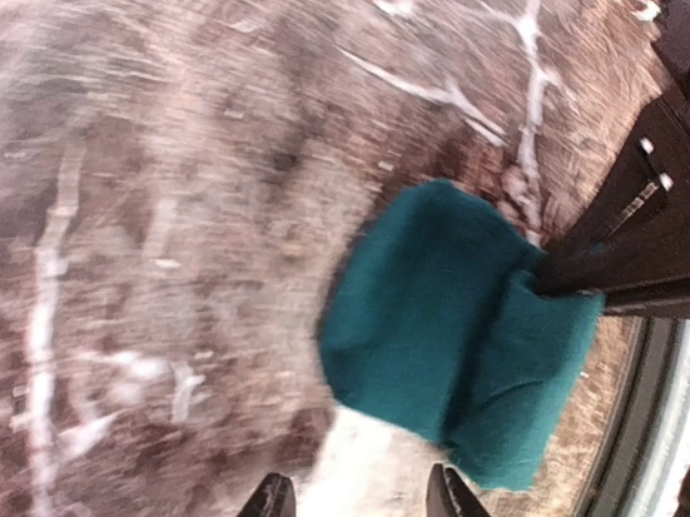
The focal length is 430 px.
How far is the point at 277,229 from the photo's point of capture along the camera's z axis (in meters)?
0.13

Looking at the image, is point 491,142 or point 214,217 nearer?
point 214,217

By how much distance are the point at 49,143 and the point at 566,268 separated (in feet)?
0.56

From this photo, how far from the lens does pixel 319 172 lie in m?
0.14

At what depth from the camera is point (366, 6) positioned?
0.15m

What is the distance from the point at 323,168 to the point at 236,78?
4.2 centimetres

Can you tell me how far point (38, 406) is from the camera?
0.333ft

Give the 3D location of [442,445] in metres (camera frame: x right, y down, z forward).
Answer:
(0.034, 0.065, 0.138)

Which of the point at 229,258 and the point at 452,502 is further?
the point at 229,258

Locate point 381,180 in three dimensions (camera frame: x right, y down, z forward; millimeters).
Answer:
(12, -26, 143)

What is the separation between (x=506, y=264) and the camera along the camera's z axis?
0.474 ft

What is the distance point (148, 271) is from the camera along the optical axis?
117 millimetres

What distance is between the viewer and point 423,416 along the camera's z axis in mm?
133

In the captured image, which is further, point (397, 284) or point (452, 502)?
point (397, 284)

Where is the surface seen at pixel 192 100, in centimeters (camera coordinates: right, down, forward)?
(-4.9, -5.0, 12.5)

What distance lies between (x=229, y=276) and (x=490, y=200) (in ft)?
0.32

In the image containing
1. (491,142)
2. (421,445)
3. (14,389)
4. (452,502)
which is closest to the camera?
(452,502)

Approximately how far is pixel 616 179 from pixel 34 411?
20.0 cm

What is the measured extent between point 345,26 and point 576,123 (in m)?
0.12

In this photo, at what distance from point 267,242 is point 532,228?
0.344ft

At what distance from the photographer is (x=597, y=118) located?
7.28 inches

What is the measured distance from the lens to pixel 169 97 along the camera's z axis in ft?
0.40

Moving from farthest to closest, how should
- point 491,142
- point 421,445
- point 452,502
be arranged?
1. point 491,142
2. point 421,445
3. point 452,502
